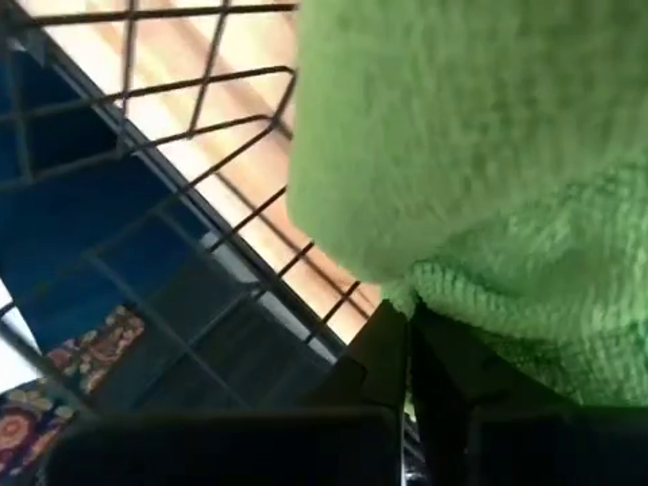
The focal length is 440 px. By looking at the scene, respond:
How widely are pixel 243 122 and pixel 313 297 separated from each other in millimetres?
111

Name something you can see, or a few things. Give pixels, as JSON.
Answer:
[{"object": "green towel", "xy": [536, 191]}, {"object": "wire wall", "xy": [219, 250]}]

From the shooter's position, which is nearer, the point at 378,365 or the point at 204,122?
the point at 378,365

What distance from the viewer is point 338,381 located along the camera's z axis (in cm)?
6.6

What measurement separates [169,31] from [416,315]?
185mm

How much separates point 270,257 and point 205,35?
12.6 cm

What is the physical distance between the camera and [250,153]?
0.225 metres

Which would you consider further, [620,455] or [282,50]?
[282,50]

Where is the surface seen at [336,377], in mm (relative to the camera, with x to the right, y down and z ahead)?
(2, 21, 68)

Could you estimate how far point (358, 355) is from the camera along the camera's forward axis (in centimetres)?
7.5

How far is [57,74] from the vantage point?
0.944 feet

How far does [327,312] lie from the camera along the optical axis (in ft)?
0.881

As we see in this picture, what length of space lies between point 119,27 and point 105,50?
22mm

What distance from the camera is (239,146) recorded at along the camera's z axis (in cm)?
22.7

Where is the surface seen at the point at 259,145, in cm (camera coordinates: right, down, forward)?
(-3.1, -4.8, 21.7)

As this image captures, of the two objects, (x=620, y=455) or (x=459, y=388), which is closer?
(x=620, y=455)

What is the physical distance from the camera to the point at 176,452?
0.036m

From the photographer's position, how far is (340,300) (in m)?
0.252
